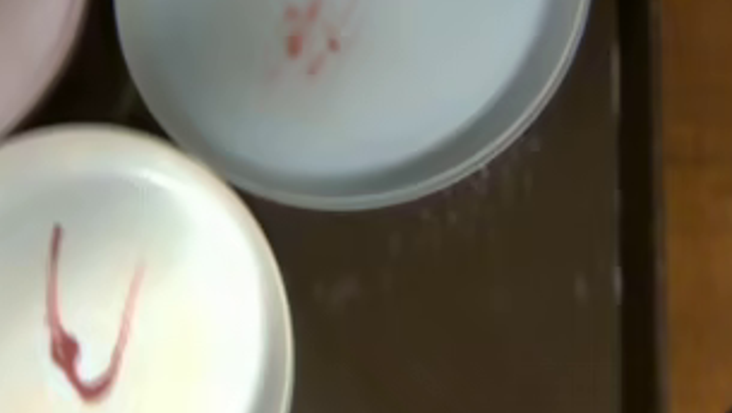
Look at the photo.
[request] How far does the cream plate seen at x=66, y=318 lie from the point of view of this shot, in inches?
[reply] 12.3 inches
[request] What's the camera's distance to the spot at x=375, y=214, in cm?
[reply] 31.1 centimetres
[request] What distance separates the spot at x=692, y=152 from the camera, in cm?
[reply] 30.1 centimetres
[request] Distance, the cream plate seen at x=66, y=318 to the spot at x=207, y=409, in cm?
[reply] 6.9 centimetres
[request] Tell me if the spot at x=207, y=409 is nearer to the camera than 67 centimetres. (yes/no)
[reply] yes
